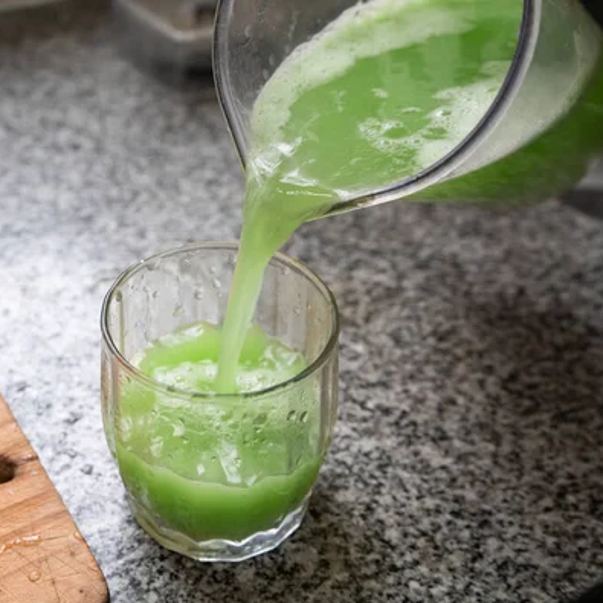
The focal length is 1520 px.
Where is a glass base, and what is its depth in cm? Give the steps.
Pixel: (219, 544)
Opposite edges: (141, 527), (287, 538)
Size in pixels = √((287 - 141)² + (538 - 527)²) = 146 px
Physical size ≈ 5.1 cm
Distance from the camera = focal length × physical size / size in pixels = 1520 × 5.1 / 146 = 53.1 cm
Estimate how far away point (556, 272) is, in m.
0.68
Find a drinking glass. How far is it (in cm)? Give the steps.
Pixel: (217, 435)
Opposite edges: (208, 243), (229, 561)
Size in pixels = √((229 - 208)² + (561 - 243)²) = 319 px
Physical size ≈ 10.7 cm
Distance from the camera = focal length × physical size / size in pixels = 1520 × 10.7 / 319 = 51.0 cm
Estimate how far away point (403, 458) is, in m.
0.57
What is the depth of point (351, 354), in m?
0.62
